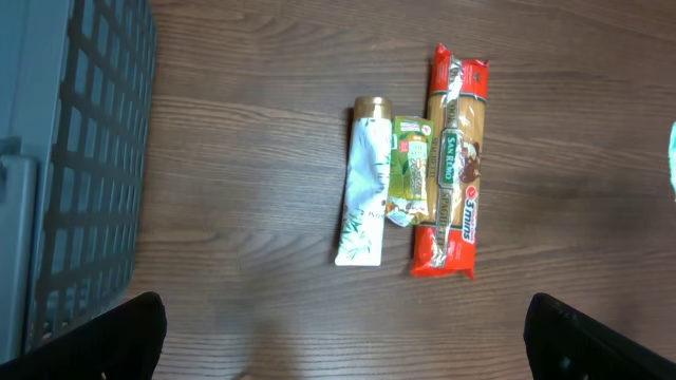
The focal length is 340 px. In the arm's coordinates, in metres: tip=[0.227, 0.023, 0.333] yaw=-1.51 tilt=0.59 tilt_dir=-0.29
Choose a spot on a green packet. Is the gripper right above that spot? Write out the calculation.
Green packet: pixel (407, 212)
Going straight down, the gripper lands at: (275, 242)
Error right in the picture ≈ 0.158 m
Error up in the picture ≈ 0.038 m
Picture right, in the arm's axes = (cos(yaw), sin(yaw)) = (cos(-1.51), sin(-1.51)) = (0.061, -0.998)
Picture up, in the arm's axes = (-sin(yaw), cos(yaw)) = (0.998, 0.061)
Move = error right × picture right + error up × picture up = 0.158 × (0.061, -0.998) + 0.038 × (0.998, 0.061) = (0.048, -0.155) m
Target = tip + move = (0.227, 0.023) + (0.048, -0.155) = (0.275, -0.132) m
Distance to move = √(0.048² + (-0.155)²) = 0.162 m
Lined up (within 0.02 m)? 0.162 ≥ 0.02, so no
